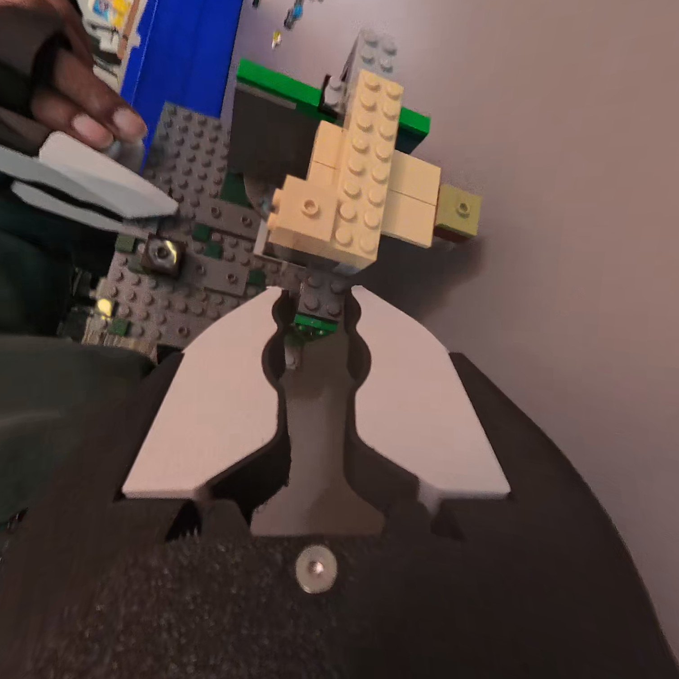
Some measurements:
the depth at pixel [655, 321] (centimetres)? Reply in plain English.
=> 11.2 centimeters, roughly.
What distance separates pixel [533, 478] from the camera (centimetres)? Reply in plain English.
=> That's 7.0 centimeters.
Can you tell if pixel [336, 513] is closer to the camera than pixel [105, 447]? (Y/N)
=> N
Tell me the distance between pixel [350, 90] and pixel [534, 445]. Measure in centimetres. Reply in plain English.
=> That's roughly 12.3 centimeters.
What's the camera depth reading for pixel [350, 90] (centimetres)? Reply in plain English.
=> Around 12.2 centimeters.
Between pixel [105, 447] and pixel [336, 513], what's the distance (centimetres)? Reply in plain English.
=> Approximately 14.4 centimeters.
